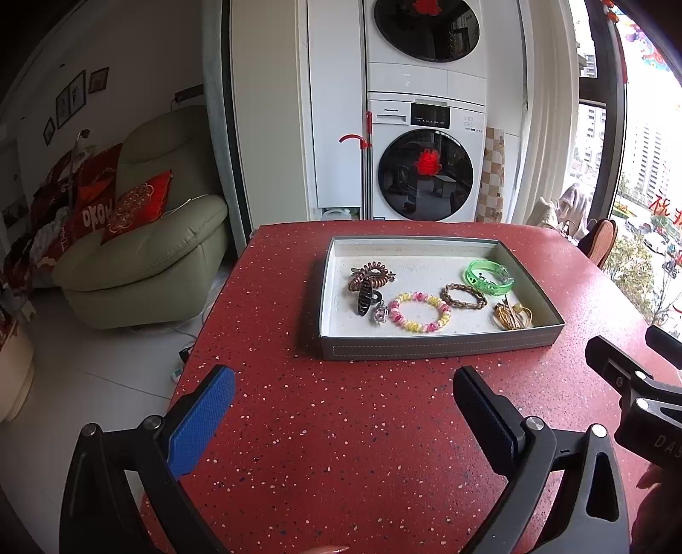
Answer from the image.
The estimated depth of the grey tray at pixel (435, 346) from the camera is 0.245 m.
Checking the green armchair at pixel (149, 239) against the red table at pixel (341, 448), the one with less depth is the red table.
The distance from the camera to the point at (276, 191) is 0.982 m.
The point at (157, 162) is at a depth of 1.071 m.
